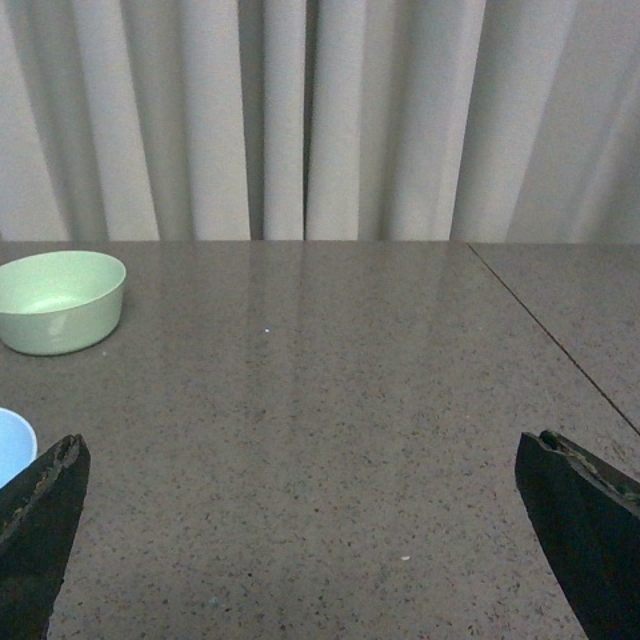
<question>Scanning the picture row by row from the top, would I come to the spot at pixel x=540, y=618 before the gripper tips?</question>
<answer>No.</answer>
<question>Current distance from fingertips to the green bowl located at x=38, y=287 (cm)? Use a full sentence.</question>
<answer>The gap from the gripper tips to the green bowl is around 43.1 cm.</answer>
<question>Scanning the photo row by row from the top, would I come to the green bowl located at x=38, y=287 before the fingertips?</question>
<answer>Yes.</answer>
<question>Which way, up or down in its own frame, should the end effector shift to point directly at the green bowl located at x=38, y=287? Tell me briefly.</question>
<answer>Move the gripper down.</answer>
